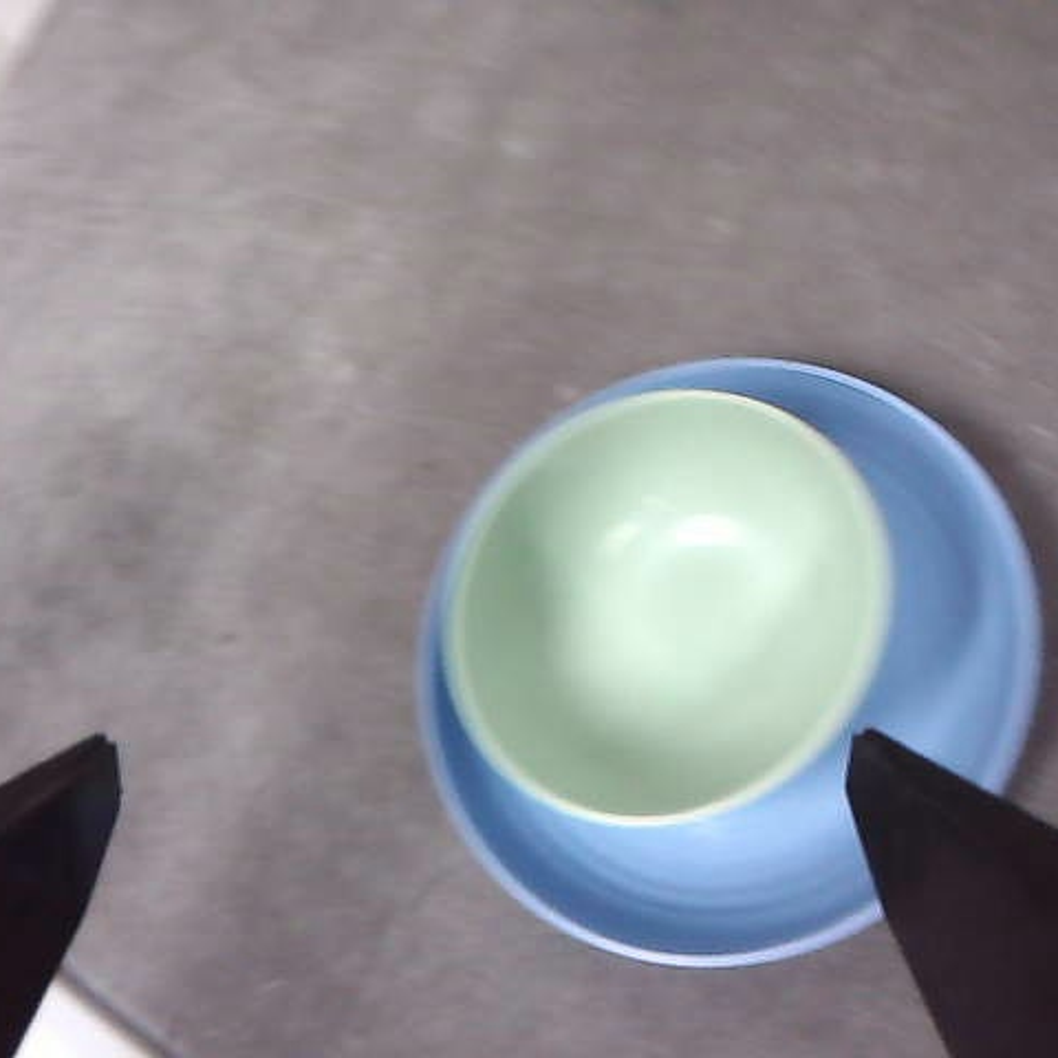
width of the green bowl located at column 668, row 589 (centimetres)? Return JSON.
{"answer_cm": 14.1}
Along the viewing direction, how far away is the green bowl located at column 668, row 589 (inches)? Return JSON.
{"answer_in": 14.4}
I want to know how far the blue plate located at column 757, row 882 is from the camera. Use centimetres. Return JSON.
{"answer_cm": 31.1}
